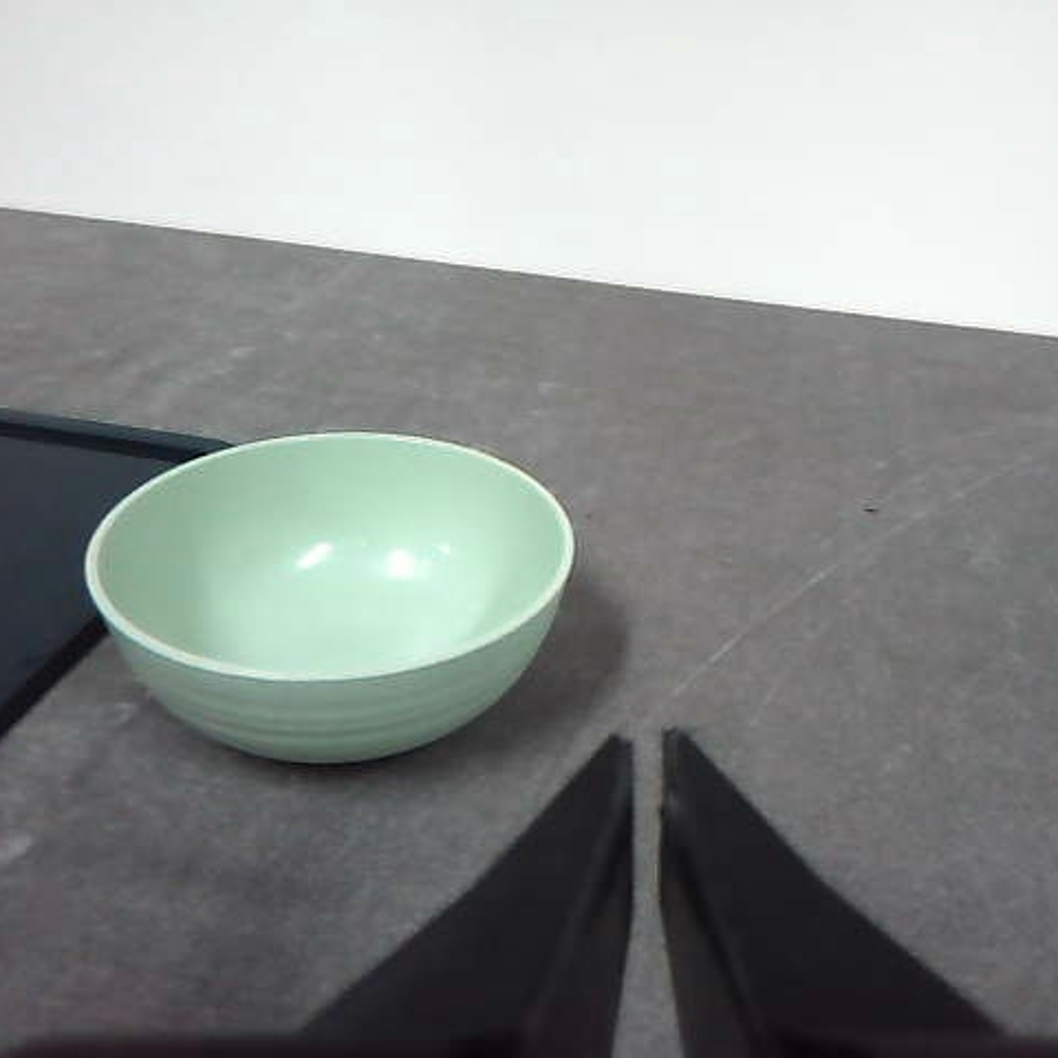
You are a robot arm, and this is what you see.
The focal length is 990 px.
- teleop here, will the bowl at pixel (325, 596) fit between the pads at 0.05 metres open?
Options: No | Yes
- No
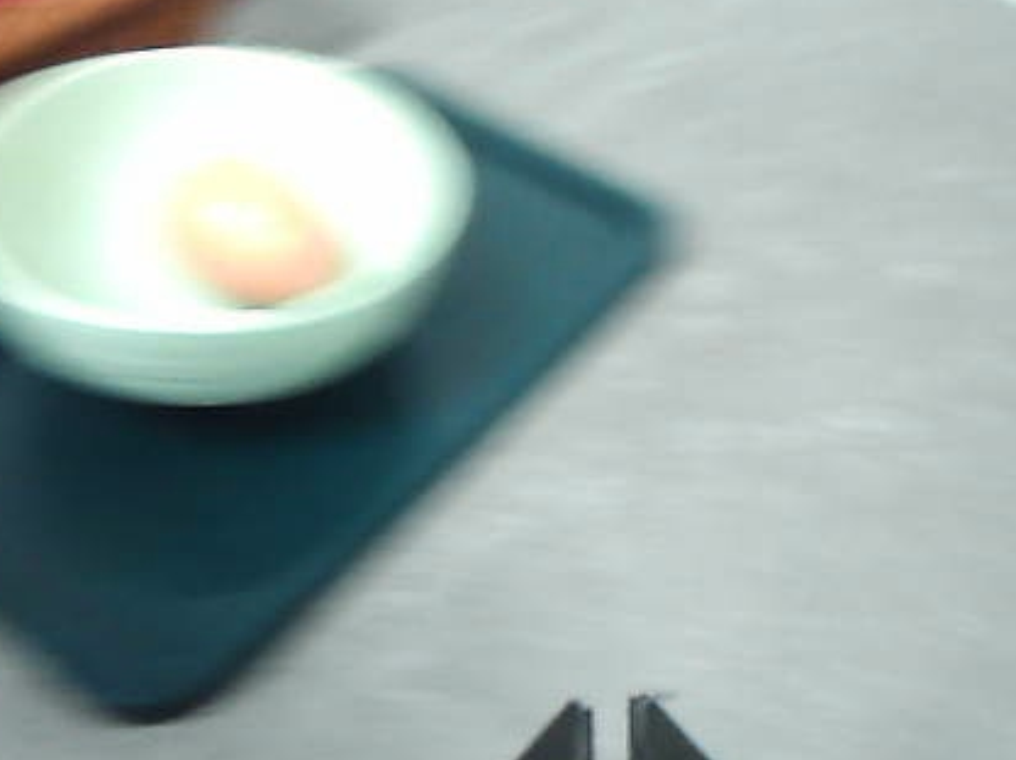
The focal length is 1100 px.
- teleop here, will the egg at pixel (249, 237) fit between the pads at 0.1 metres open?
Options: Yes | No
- Yes
